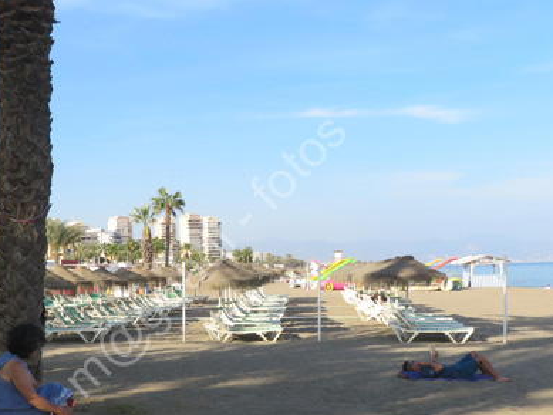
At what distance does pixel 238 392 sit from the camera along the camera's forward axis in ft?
28.5

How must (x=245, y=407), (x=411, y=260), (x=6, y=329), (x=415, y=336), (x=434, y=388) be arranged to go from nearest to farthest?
(x=6, y=329)
(x=245, y=407)
(x=434, y=388)
(x=415, y=336)
(x=411, y=260)

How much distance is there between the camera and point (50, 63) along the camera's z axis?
5537mm

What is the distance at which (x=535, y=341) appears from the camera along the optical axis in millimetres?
15267

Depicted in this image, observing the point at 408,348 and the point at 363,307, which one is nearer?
the point at 408,348

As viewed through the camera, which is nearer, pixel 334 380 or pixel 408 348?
pixel 334 380

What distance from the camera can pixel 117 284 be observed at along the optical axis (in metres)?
26.5

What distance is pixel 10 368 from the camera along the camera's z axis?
4.17m

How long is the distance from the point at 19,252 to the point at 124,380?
16.7 feet

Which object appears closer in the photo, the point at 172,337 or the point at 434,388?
the point at 434,388

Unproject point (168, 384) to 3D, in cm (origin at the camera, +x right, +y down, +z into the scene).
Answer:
(-157, 258, 931)

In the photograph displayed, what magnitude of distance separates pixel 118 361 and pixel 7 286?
23.6 feet

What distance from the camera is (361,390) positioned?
30.0 ft

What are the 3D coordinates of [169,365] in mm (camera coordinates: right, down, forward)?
(-1889, 2815, 11350)

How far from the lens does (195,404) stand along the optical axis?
7.77 m

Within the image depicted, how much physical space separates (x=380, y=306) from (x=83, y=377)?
11622mm

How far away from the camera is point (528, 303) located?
31.6 metres

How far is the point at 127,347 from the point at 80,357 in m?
1.93

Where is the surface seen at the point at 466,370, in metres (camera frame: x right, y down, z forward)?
(2.83, 2.46, 10.02)

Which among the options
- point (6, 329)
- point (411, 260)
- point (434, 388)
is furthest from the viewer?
point (411, 260)

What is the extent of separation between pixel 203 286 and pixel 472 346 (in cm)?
755

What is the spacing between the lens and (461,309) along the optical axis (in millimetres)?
28147

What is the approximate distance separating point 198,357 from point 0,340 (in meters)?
7.70
